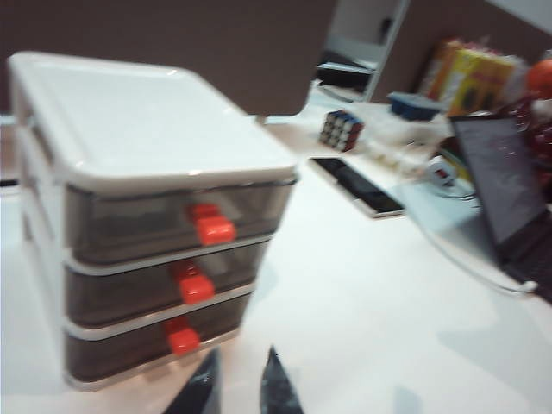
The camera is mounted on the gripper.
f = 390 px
How far into the scene is the spot at pixel [61, 373], counting from the camera? Reply in plain English.
Answer: Depth: 249 millimetres.
Any idea how far the spot at pixel [191, 301] is from the spot at pixel [61, 373]? Reply in plain English.
Answer: Approximately 102 millimetres.
Compare the depth of the spot at pixel [290, 159] and the spot at pixel [197, 183]. Which is farther? Reply in plain English.
Answer: That would be the spot at pixel [290, 159].
How far is it from the spot at pixel [197, 183] over to the spot at pixel [342, 253]? Reply in plain English.
Answer: approx 287 millimetres
what is distance of the spot at pixel [191, 301] to the camera
Reply in plain English.
Answer: The spot at pixel [191, 301] sits about 230 millimetres away.
Estimate the real-world distance between the spot at pixel [290, 159] and the spot at pixel [208, 98]. Reply in plain English.
Answer: Straight line: 98 millimetres.
Tell me how far into the scene the spot at pixel [342, 253] sits, measured from the camera. Reply in plain English.
Answer: Looks like 458 millimetres.
Next: the spot at pixel [444, 36] or the spot at pixel [208, 98], which is closer to the camera? Reply in plain English.
Answer: Going with the spot at pixel [208, 98].
